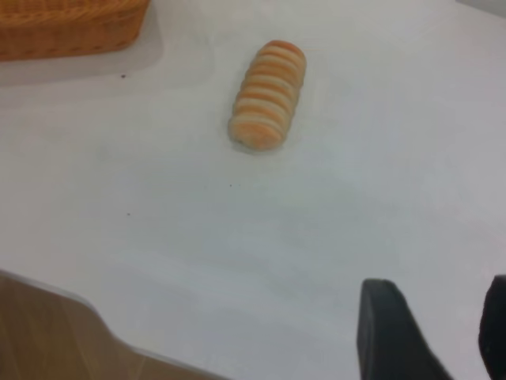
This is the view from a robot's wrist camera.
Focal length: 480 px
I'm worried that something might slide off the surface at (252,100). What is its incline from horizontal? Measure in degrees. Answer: 18
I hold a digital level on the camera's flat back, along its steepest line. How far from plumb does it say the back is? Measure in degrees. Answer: 58
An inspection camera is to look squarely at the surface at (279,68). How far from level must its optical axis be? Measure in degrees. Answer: 88
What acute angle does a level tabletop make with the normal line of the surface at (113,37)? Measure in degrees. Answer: 20
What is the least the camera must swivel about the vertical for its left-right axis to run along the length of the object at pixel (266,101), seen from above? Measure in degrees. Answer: 74
